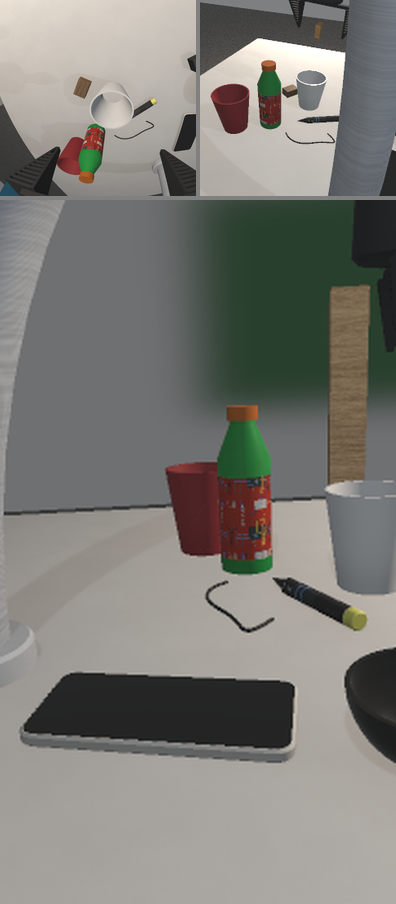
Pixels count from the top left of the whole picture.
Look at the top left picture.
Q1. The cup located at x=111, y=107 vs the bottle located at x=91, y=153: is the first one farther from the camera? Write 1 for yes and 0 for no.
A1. 1

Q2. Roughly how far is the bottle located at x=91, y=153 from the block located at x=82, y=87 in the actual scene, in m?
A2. Somewhere around 0.148 metres.

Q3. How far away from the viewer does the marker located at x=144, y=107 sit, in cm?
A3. I'd estimate 30.7 centimetres.

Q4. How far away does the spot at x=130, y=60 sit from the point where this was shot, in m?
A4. I'd say 0.282 metres.

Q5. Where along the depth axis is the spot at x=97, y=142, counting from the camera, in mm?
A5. It's about 301 millimetres away.

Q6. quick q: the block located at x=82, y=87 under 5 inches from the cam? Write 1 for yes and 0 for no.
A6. 0

